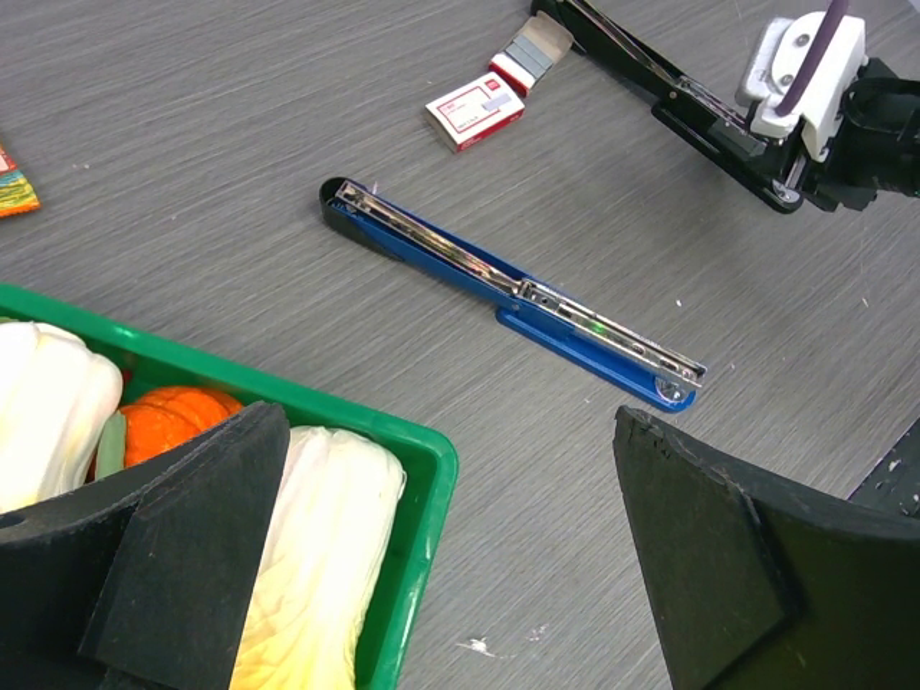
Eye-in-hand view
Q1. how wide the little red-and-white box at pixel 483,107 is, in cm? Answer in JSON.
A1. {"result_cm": 4.3}

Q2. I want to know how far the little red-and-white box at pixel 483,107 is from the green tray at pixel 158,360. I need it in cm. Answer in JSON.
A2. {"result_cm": 28.9}

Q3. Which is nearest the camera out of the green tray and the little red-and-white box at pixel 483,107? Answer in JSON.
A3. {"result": "green tray"}

